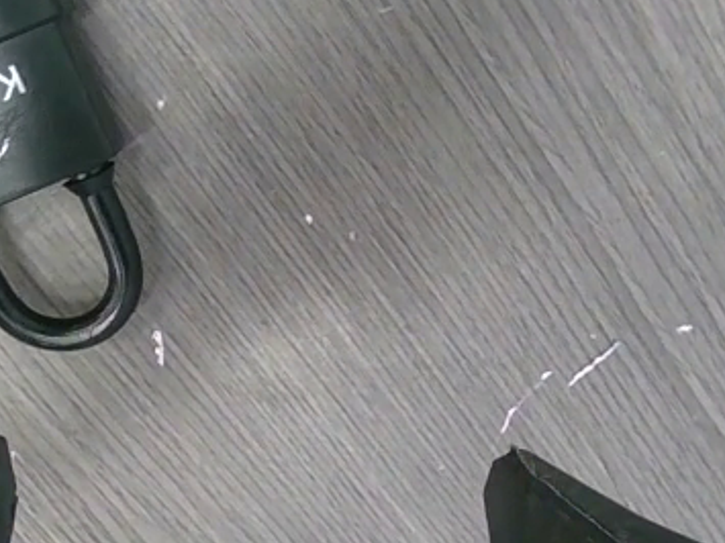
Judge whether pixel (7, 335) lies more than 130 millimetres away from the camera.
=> Yes
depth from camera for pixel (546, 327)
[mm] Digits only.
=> 237
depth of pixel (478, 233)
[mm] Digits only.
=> 228
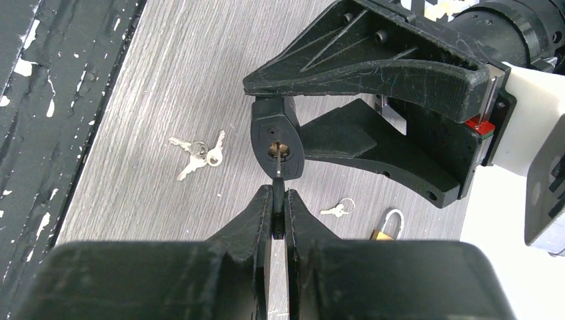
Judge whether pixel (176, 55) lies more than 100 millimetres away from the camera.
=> Yes
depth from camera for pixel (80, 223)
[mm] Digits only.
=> 251
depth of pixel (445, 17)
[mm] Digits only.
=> 496
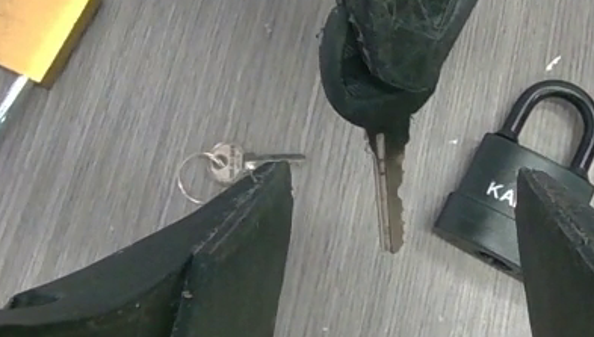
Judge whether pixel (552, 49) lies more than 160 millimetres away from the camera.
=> Yes
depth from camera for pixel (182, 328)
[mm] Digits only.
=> 80
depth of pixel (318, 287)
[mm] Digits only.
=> 291
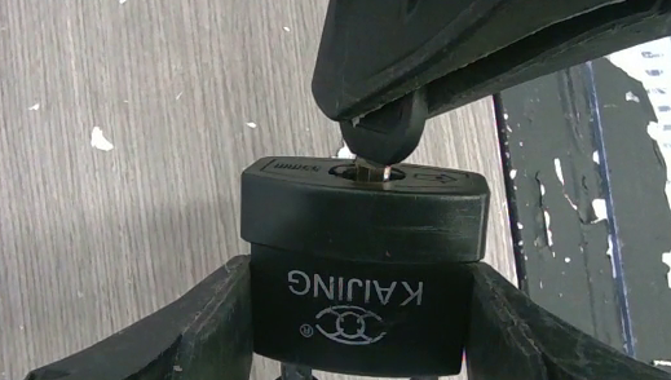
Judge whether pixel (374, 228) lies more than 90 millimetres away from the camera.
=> Yes
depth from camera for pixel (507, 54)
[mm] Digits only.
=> 103
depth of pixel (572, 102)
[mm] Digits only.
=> 307
